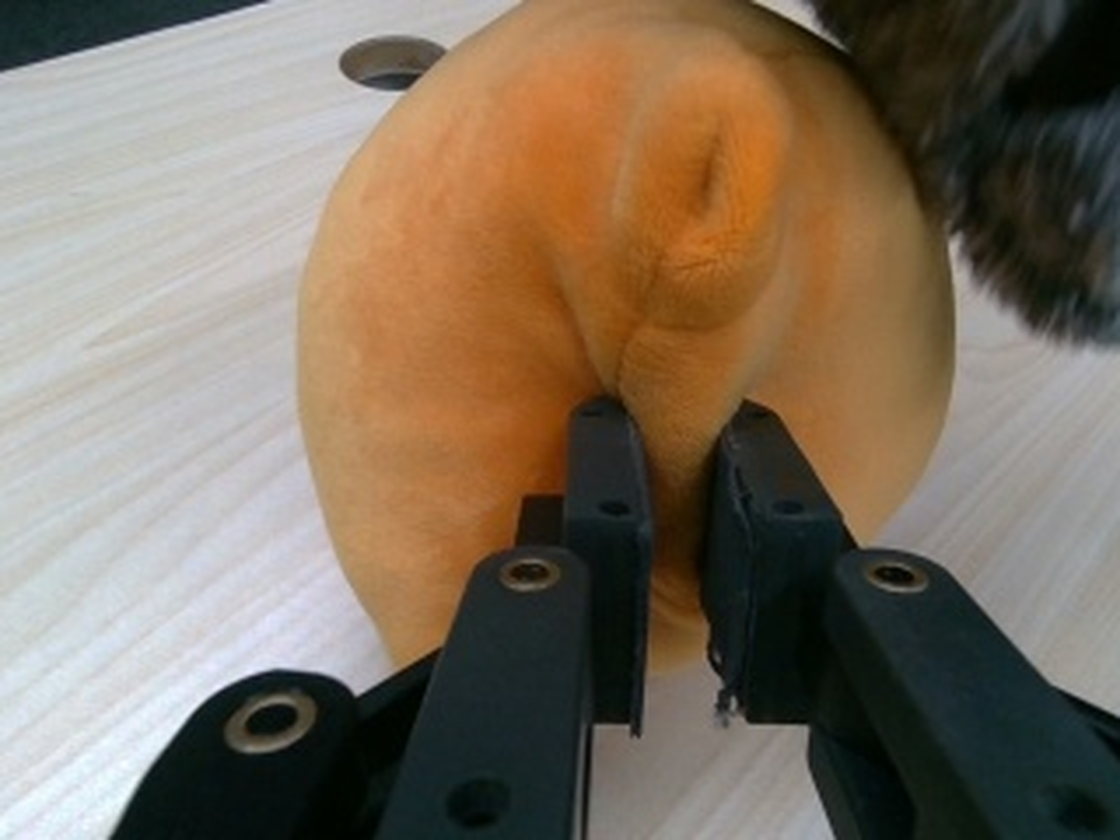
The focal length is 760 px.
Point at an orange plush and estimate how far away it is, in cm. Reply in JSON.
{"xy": [631, 225], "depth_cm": 10.1}
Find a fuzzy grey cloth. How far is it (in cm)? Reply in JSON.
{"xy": [1118, 127], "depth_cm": 8.8}
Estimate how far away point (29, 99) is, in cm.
30.0
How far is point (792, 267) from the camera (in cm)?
9.7
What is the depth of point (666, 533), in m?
0.101
